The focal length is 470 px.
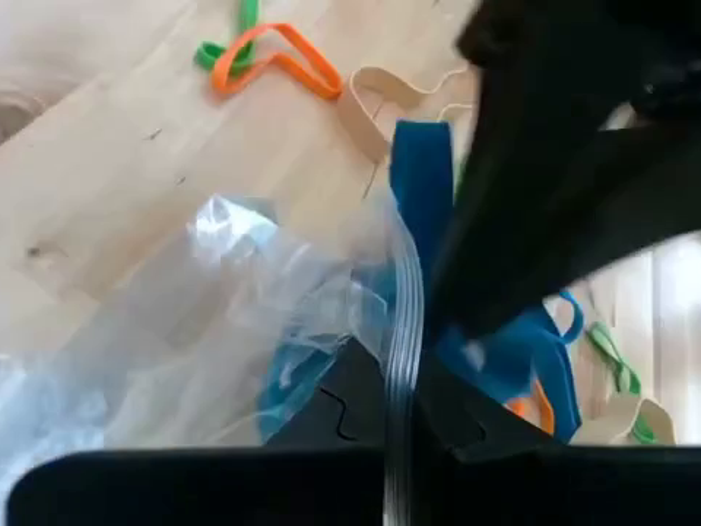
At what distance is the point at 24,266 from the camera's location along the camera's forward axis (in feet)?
0.446

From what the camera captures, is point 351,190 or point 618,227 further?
point 351,190

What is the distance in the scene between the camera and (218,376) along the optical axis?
0.479 ft

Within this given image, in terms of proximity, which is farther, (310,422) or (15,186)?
(15,186)

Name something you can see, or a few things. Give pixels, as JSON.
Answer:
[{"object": "blue rubber band", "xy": [427, 197]}]

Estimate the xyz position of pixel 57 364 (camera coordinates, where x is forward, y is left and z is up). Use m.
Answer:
(0.132, 0.083, -0.029)

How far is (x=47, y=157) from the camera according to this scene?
150 millimetres

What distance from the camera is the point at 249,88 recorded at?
0.208 m

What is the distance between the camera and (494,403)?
6.8cm

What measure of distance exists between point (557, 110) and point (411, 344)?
5.1cm

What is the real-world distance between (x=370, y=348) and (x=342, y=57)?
0.203 metres

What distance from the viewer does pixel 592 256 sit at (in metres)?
0.100

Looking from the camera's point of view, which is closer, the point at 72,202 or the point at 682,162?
the point at 682,162

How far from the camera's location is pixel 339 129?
23.1 cm

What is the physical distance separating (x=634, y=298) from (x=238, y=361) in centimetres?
31.2

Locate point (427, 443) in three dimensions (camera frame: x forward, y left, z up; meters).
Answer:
(0.067, -0.011, -0.026)

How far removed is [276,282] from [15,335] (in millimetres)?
78

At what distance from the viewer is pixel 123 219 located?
0.157 meters
